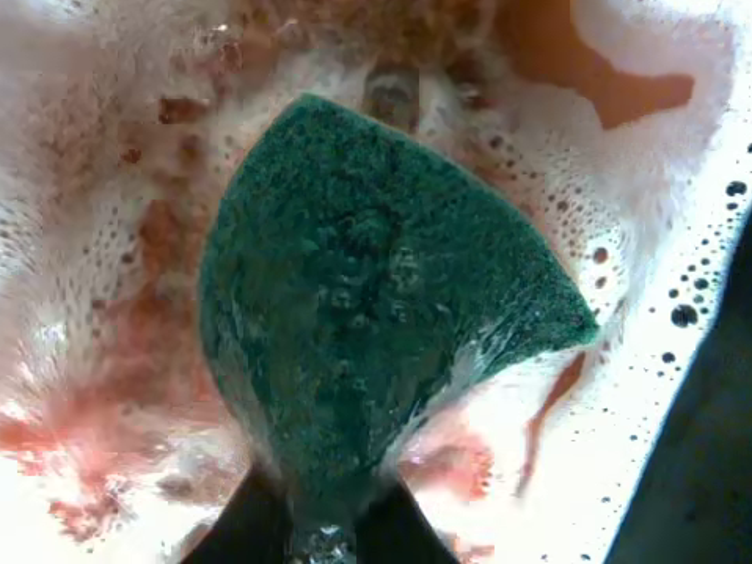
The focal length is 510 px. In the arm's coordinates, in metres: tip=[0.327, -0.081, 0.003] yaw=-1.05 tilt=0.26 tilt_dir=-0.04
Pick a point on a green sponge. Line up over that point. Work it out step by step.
Green sponge: at (383, 297)
Where the gripper would land: (315, 457)
Error right in the picture ≈ 0.008 m
Error up in the picture ≈ 0.036 m
Picture right, in the arm's axes = (cos(yaw), sin(yaw)) = (cos(-1.05), sin(-1.05)) = (0.498, -0.867)
Picture up, in the arm's axes = (-sin(yaw), cos(yaw)) = (0.867, 0.498)
Move = error right × picture right + error up × picture up = 0.008 × (0.498, -0.867) + 0.036 × (0.867, 0.498) = (0.035, 0.011) m
New position = tip + move = (0.327, -0.081) + (0.035, 0.011) = (0.362, -0.070) m
Length of the move = √(0.035² + 0.011²) = 0.037 m
Lined up before the move (within 0.02 m)? 0.037 ≥ 0.02, so no
